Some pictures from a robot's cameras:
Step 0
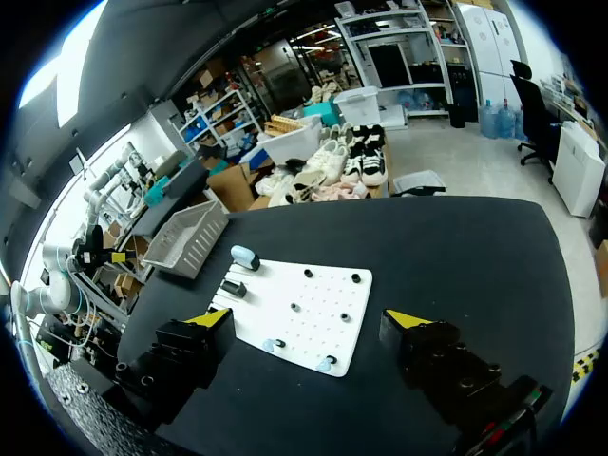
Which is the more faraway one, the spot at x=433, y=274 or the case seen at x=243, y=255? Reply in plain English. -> Looks like the case seen at x=243, y=255.
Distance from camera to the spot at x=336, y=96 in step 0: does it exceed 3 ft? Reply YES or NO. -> YES.
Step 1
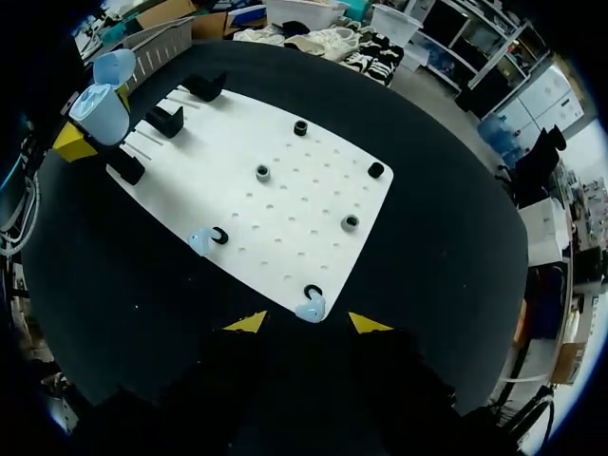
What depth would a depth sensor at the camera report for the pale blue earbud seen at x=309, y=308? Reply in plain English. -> 0.4 ft, roughly.
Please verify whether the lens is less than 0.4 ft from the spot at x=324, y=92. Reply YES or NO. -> NO.
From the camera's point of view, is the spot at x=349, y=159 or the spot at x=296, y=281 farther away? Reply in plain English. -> The spot at x=349, y=159, by depth.
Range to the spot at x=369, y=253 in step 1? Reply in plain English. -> Around 0.5 ft.
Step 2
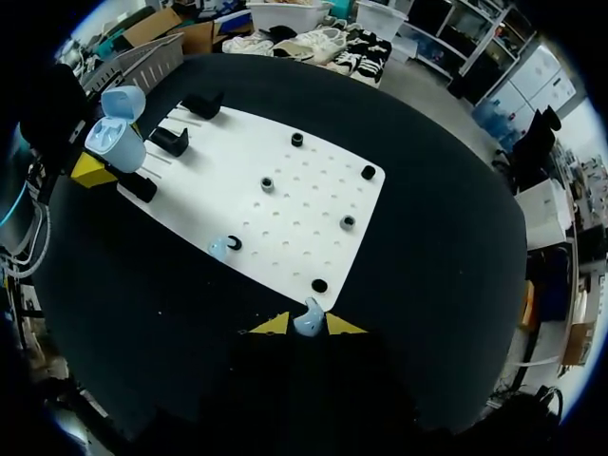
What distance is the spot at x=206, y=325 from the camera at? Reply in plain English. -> I'd estimate 0.5 ft.
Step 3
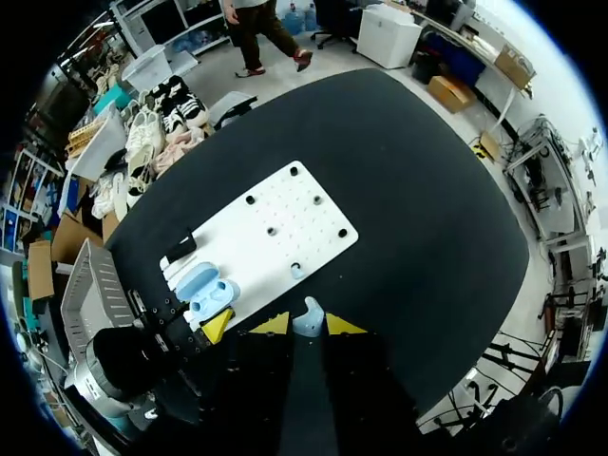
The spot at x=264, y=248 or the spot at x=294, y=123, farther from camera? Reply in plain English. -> The spot at x=294, y=123 is the farther one.
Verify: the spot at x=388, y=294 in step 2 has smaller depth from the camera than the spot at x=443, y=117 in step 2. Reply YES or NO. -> YES.
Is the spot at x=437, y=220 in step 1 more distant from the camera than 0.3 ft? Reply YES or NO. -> YES.
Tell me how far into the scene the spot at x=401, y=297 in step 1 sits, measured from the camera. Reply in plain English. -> It's 0.5 ft away.
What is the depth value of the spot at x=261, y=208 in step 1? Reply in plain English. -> The camera is 0.5 ft from the spot at x=261, y=208 in step 1.
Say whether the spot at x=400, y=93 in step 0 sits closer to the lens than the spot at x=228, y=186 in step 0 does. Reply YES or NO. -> NO.
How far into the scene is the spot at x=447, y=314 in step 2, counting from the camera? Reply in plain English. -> 0.6 ft.
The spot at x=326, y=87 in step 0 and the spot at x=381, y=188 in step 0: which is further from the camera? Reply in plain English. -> Probably the spot at x=326, y=87 in step 0.
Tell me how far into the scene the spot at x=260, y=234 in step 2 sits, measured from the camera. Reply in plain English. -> Roughly 0.6 ft from the viewpoint.
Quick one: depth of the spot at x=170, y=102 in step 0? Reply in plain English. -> 10.9 ft from the camera.
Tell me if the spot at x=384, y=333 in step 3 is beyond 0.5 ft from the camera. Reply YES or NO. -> YES.
